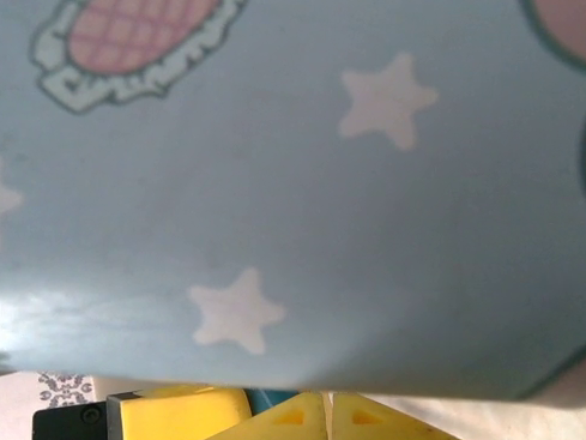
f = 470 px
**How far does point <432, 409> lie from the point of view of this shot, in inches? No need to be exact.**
approx. 9 inches

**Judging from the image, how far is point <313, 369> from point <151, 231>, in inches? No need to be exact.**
approx. 1 inch

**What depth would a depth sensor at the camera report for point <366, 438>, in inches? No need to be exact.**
approx. 3 inches

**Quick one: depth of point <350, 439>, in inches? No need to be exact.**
approx. 3 inches

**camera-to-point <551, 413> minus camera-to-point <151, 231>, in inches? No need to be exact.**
approx. 3 inches

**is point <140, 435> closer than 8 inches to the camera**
yep

